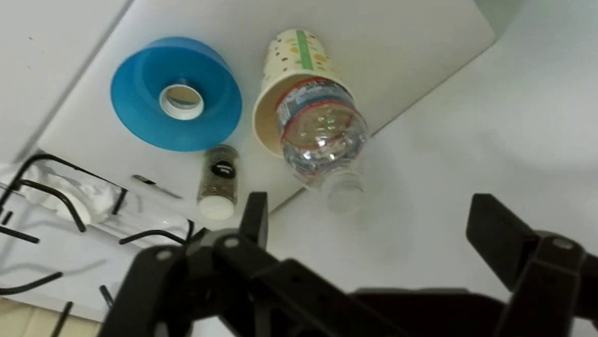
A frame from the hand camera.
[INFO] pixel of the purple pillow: not in this picture
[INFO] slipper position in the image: can't see any slipper
[INFO] real distance the blue bowl at [133, 91] to the spot at pixel [299, 56]: 0.18 m
[INFO] bottle pixel: [323, 127]
